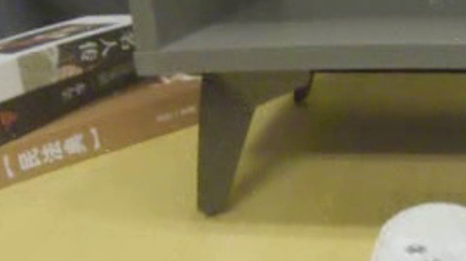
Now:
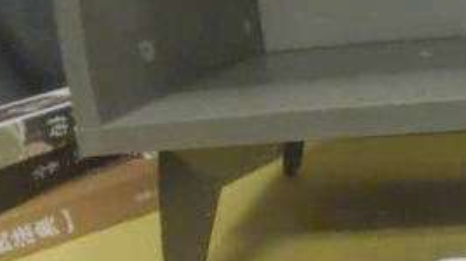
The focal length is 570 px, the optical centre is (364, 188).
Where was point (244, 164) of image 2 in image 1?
[272, 89]
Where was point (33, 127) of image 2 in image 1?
[66, 52]
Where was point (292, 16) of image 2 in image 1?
out of view
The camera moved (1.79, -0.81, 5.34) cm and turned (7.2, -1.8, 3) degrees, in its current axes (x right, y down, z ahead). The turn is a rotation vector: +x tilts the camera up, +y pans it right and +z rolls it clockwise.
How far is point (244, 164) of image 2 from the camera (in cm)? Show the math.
Same point in image 1: (272, 89)
Lens distortion: too large to triangulate
Depth: about 32.7 cm
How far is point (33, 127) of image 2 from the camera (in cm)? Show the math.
Same point in image 1: (66, 52)
Lens distortion: too large to triangulate
Depth: about 42.3 cm
